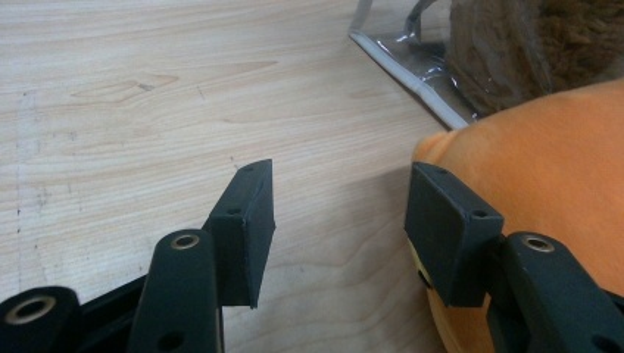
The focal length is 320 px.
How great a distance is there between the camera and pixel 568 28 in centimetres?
15.9

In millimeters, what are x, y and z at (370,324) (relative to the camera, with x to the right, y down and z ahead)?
(24, 62, 134)

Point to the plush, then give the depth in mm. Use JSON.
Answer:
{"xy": [559, 169], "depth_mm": 96}

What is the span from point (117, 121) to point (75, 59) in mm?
71

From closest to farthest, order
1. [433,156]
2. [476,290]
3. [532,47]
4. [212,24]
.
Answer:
[476,290], [433,156], [532,47], [212,24]

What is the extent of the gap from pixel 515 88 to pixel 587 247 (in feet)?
0.480

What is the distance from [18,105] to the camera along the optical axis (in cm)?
18.0

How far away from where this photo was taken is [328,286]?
14.2 centimetres

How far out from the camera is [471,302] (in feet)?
0.256

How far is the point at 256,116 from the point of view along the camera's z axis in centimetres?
20.1

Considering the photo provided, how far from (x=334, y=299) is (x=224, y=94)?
0.477ft

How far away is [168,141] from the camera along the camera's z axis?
17.9 cm

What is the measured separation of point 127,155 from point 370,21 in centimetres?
24.3

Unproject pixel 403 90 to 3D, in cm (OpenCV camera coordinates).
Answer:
(7.0, -6.6, 24.2)

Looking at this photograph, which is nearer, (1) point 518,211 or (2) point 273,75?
(1) point 518,211

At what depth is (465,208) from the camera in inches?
2.97

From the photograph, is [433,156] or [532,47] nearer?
[433,156]

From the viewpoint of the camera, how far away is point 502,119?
0.121 meters
